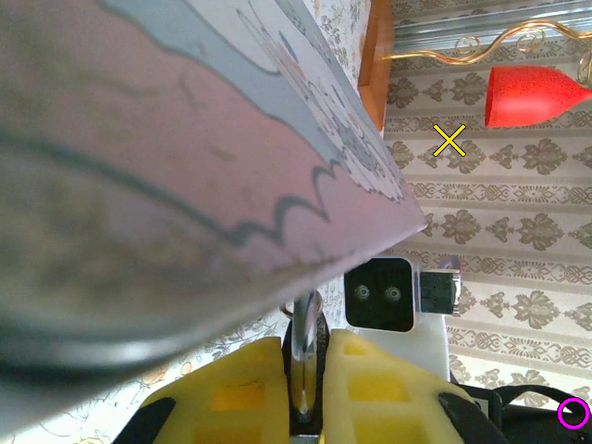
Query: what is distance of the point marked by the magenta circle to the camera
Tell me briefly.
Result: I'd say 21.8cm.
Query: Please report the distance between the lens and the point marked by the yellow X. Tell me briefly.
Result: Estimated at 73.2cm.
